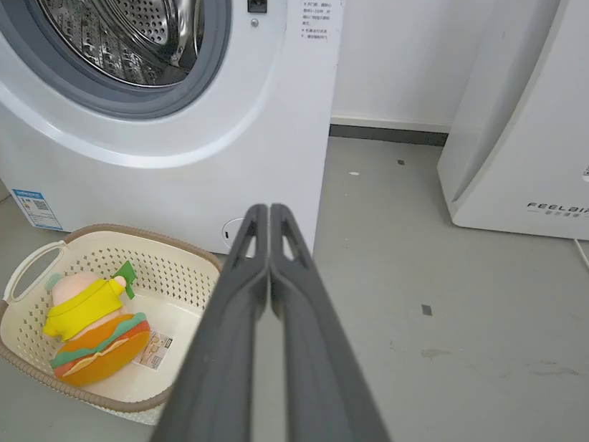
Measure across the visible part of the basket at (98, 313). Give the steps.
Physical size ≈ 25.3 cm
Endpoints: (65, 393), (134, 229)
Size in pixels = sqrt((134 - 65)^2 + (393 - 229)^2) = 178 px
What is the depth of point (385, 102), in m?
0.959
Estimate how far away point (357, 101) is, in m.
0.971
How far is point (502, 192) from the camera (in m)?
0.675
